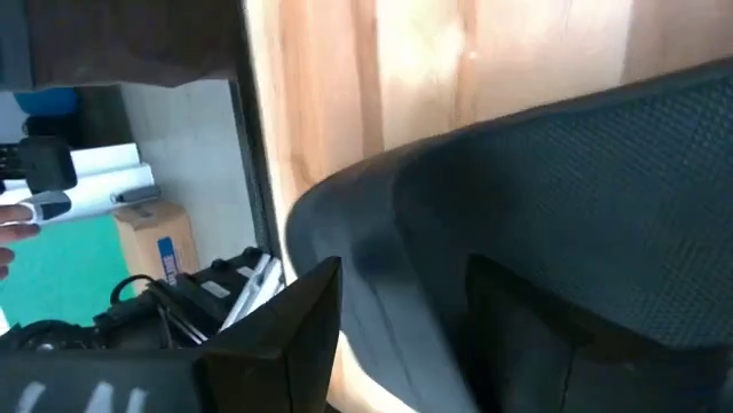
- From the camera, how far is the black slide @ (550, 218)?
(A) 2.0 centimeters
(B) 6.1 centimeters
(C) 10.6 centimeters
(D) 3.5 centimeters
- (C)
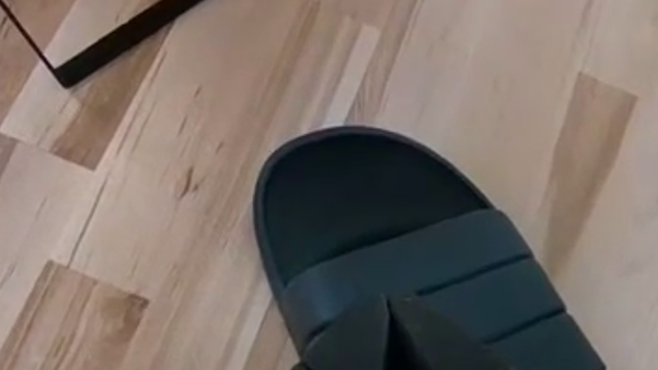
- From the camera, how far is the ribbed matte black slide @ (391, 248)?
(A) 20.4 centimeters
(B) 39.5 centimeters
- (A)
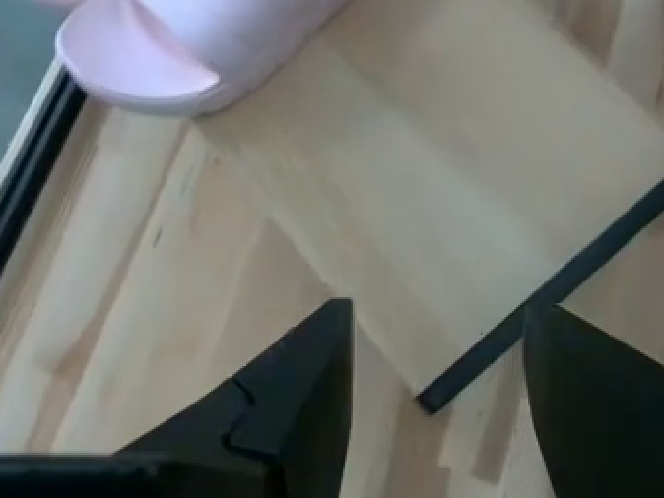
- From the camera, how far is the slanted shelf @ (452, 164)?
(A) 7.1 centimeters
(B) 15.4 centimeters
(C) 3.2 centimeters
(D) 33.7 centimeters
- (D)
